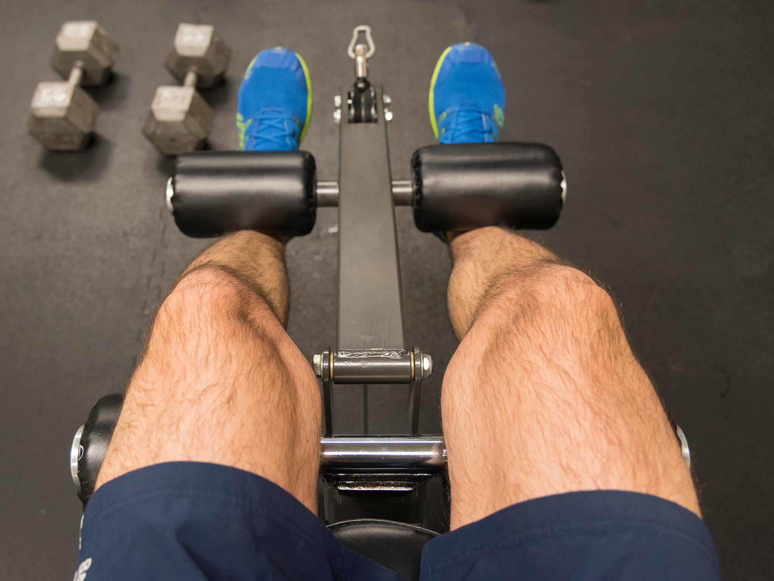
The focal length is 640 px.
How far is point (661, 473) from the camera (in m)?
0.462
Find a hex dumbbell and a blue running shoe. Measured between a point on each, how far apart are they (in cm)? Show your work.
Hex dumbbell: at (184, 101), depth ≈ 103.6 cm
Blue running shoe: at (274, 101), depth ≈ 92.1 cm
Gap in the image plane ≈ 16.8 cm
Depth gap = 103.6 - 92.1 = 11.5 cm
Total distance = √(gap in the image plane² + depth gap²) = √(16.8² + 11.5²) = 20.4 cm
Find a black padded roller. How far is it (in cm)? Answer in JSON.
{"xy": [487, 186], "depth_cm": 72.9}
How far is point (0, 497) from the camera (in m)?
0.871
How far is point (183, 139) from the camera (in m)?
1.062
